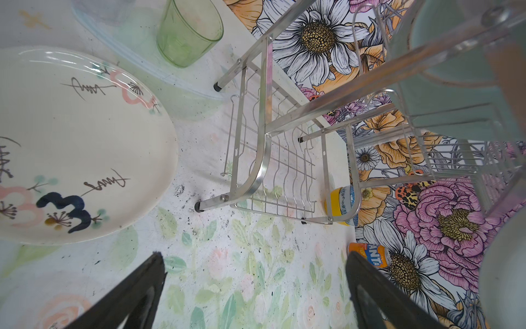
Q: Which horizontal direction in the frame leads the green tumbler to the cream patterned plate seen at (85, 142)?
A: left
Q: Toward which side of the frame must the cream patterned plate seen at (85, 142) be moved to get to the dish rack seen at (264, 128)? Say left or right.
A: right
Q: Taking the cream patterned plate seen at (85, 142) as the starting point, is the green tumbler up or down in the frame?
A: up
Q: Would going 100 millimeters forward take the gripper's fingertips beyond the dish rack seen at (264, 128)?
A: no
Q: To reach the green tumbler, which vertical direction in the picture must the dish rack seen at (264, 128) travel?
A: up
